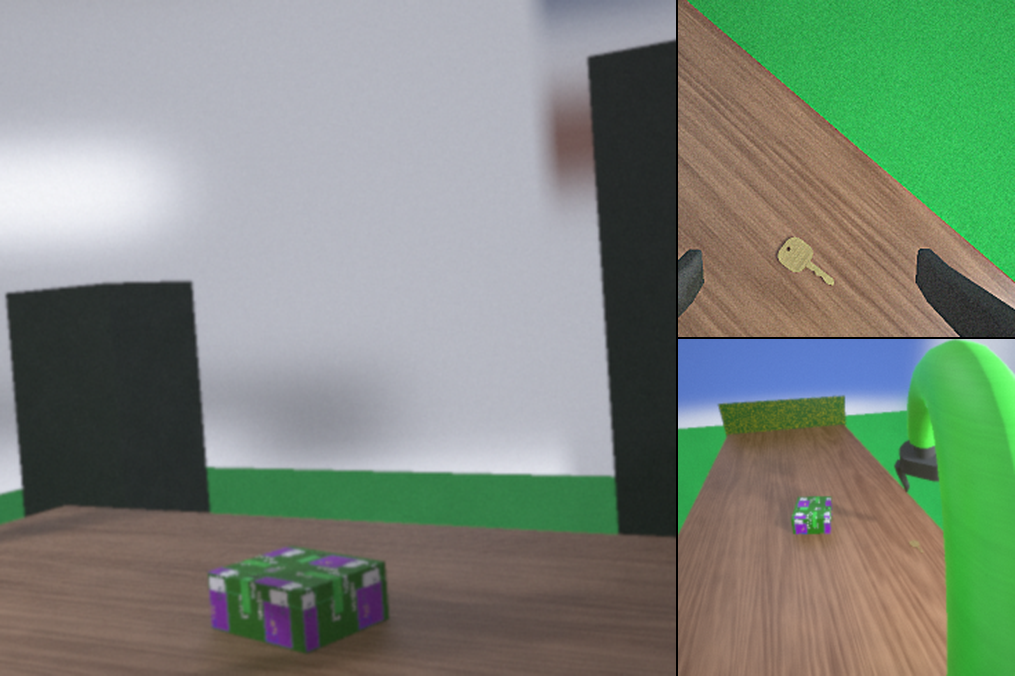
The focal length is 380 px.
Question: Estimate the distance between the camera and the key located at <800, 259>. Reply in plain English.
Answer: The distance between the lens and the key located at <800, 259> is 33.3 centimetres.

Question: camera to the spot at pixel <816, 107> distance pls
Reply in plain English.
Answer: By my estimate, the spot at pixel <816, 107> is 116.5 centimetres from the camera.

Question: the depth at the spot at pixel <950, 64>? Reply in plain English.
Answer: Measured from the camera, the spot at pixel <950, 64> is 124.6 centimetres away.

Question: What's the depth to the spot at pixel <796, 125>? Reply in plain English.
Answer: By my estimate, the spot at pixel <796, 125> is 37.6 centimetres from the camera.

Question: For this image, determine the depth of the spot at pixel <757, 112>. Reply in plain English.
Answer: The depth of the spot at pixel <757, 112> is 37.7 centimetres.

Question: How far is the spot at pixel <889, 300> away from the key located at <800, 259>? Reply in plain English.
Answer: A string stretched from the spot at pixel <889, 300> to the key located at <800, 259> would measure 8.6 centimetres.

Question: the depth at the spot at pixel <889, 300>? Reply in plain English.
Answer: Relative to the camera, the spot at pixel <889, 300> sits at a depth of 33.1 centimetres.

